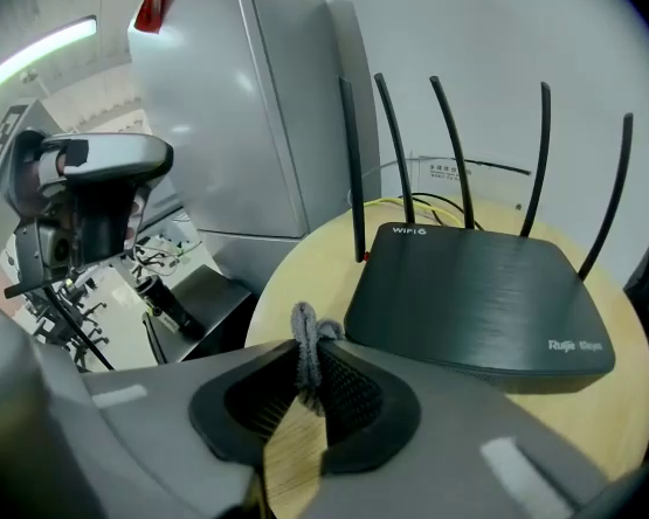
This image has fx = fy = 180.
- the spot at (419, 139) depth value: 37.1 cm.
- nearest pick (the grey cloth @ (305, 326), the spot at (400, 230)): The grey cloth @ (305, 326).
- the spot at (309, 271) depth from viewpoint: 24.3 cm.
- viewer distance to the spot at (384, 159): 45.8 cm.
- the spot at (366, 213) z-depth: 35.1 cm.
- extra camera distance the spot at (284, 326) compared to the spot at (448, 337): 7.8 cm.
